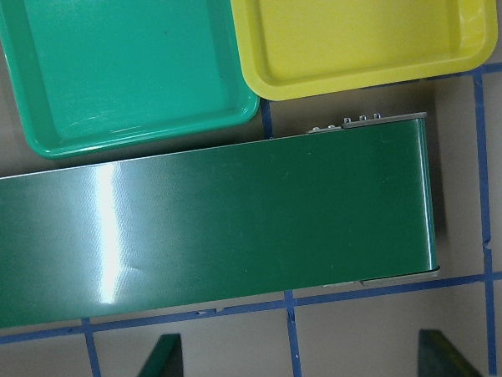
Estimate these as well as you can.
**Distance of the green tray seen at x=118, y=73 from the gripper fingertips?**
37.1 cm.

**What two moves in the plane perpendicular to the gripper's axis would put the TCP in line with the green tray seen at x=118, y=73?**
17.7 cm to the left; 16.6 cm up.

